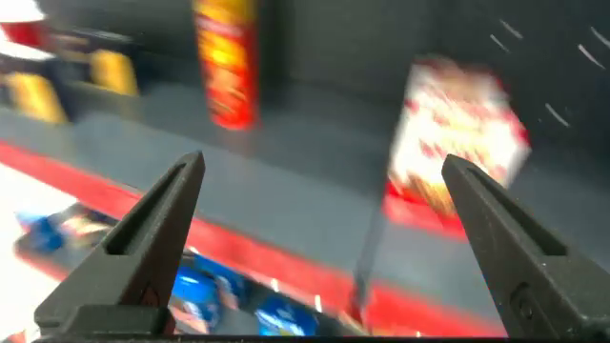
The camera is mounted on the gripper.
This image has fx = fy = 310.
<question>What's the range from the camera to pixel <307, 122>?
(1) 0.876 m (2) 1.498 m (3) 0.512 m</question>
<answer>(3)</answer>
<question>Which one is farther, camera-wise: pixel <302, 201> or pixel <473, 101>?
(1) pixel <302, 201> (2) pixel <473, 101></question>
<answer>(1)</answer>
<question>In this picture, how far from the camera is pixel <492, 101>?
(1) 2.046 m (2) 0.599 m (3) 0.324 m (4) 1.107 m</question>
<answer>(3)</answer>
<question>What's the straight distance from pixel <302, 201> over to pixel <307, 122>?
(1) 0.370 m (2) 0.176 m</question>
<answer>(2)</answer>
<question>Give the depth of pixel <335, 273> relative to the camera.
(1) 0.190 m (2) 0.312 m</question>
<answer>(2)</answer>
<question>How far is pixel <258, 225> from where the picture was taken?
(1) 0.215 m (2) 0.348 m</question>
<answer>(2)</answer>
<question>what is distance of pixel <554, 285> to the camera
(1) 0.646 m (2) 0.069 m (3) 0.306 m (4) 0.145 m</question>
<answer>(2)</answer>
